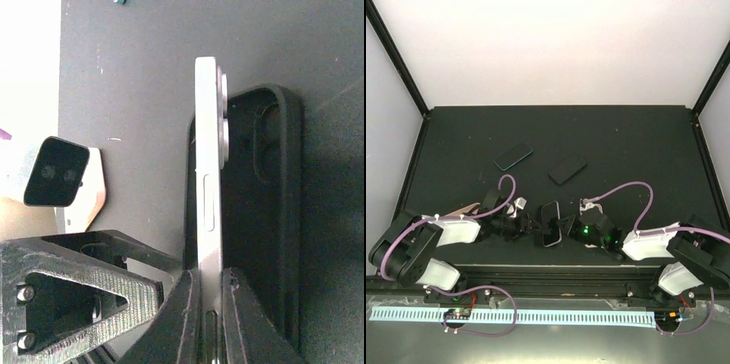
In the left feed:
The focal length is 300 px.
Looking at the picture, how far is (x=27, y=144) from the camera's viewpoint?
176mm

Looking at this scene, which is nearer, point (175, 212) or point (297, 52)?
point (297, 52)

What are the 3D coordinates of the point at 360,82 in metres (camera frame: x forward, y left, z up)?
(0.103, -0.065, 0.036)

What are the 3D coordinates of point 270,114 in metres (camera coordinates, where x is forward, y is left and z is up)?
(0.137, -0.042, 0.032)

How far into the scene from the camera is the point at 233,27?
0.163 meters

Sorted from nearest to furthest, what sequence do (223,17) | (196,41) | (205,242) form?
1. (205,242)
2. (223,17)
3. (196,41)

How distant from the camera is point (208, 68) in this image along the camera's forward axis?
96 mm

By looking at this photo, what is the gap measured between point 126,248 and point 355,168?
0.148m

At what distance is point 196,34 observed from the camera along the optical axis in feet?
0.637

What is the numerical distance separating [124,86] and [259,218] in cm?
21.6

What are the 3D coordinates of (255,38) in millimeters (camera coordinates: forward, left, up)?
(148, -38, 73)

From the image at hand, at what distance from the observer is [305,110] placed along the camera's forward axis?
122 mm

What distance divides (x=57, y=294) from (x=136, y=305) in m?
0.051

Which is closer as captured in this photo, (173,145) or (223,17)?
(223,17)

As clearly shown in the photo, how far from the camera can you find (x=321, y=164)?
11.5cm

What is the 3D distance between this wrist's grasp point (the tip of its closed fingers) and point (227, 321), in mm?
29

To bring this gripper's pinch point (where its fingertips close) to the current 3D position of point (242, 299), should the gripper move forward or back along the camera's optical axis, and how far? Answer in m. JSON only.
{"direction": "back", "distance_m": 0.025}

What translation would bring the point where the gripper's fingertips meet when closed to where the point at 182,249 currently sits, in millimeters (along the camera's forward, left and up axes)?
(92, 9, -9)

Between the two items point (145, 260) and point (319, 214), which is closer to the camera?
point (319, 214)

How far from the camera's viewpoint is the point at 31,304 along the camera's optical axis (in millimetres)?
148

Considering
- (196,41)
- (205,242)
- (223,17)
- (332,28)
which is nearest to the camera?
(205,242)

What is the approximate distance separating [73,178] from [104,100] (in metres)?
0.181

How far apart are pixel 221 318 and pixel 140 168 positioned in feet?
0.629

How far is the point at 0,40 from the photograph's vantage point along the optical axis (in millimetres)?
607

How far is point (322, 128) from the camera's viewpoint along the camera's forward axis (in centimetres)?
11.5

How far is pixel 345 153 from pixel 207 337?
0.264 feet

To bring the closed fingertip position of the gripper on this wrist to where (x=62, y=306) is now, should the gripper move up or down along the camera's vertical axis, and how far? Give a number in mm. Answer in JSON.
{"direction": "down", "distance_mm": 34}
